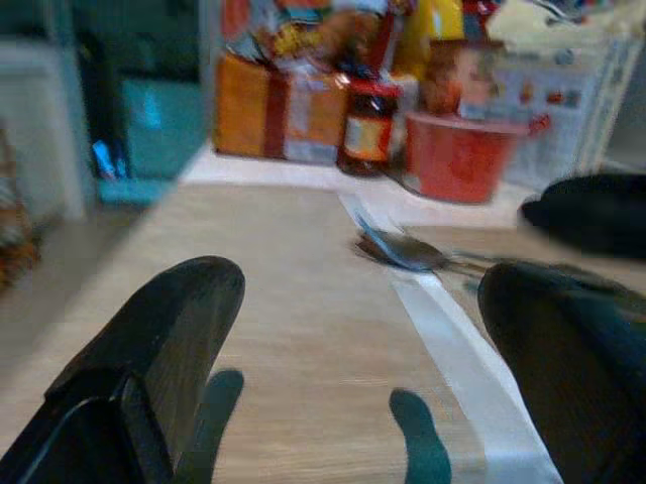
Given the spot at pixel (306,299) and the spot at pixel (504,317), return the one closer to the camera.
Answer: Of the spot at pixel (504,317) and the spot at pixel (306,299), the one nearer the lens is the spot at pixel (504,317).
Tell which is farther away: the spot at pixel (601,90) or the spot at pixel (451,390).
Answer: Seen from the camera, of the spot at pixel (601,90) and the spot at pixel (451,390) the further one is the spot at pixel (601,90).
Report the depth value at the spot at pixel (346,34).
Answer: In camera coordinates, the spot at pixel (346,34) has a depth of 465 mm.
